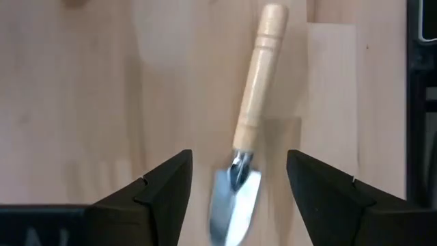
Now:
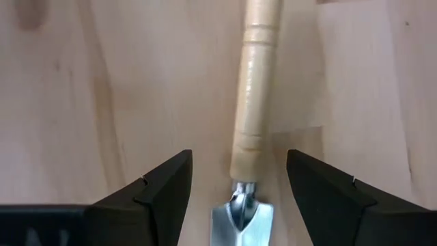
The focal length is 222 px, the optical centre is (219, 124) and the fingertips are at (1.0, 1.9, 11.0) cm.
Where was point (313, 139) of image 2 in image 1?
[295, 126]
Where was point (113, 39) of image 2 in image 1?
[147, 27]
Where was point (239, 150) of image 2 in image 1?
[242, 129]
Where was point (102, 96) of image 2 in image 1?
[133, 74]
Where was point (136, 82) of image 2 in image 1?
[163, 66]
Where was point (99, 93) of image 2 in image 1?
[131, 71]
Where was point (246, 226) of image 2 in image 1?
[239, 190]
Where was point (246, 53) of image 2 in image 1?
[256, 55]
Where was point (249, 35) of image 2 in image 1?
[260, 41]
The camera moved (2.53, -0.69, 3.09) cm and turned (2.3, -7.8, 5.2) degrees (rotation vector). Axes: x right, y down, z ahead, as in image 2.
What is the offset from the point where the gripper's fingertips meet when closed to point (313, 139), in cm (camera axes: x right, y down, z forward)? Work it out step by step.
Same point in image 1: (295, 126)
Lens distortion: small, but the parallax is too slight for a reliable depth
Estimated depth ≈ 13.1 cm
Right of the camera = (x − centre x) × depth / focal length = (313 − 219) × 13.1 / 222 = 5.5 cm
Down from the camera = (y − centre y) × depth / focal length = (139 − 124) × 13.1 / 222 = 0.9 cm
From the fingertips = (right, down, depth) − fingertips = (5.5, 0.9, 13.1) − (1.0, 1.9, 11.0) = (4.5, -1.0, 2.1) cm
Between the fingers? no
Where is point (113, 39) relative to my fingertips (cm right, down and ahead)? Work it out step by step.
Same point in image 1: (147, 27)
Lens distortion: small
Without the rotation = (147, 27) rotated by (-2.3, 7.8, -5.2) degrees = (172, 46)
Disparity in x = 172 − 113 = 59 px
Pixels from centre = 172 − 219 = -47 px
Depth = (focal length × move right − pixels from centre × move ahead) / disparity = (222 × 2.53 − (-47) × 3.09) / 59 = (561.66 − (-145.23)) / 59 = 706.89 / 59 = 12.0 cm
Right of the camera = (x − centre x) × depth / focal length = (113 − 219) × 12.0 / 222 = -5.7 cm
Down from the camera = (y − centre y) × depth / focal length = (39 − 124) × 12.0 / 222 = -4.6 cm
From the fingertips = (right, down, depth) − fingertips = (-5.7, -4.6, 12.0) − (1.0, 1.9, 11.0) = (-6.7, -6.5, 1.0) cm
Between the fingers? no
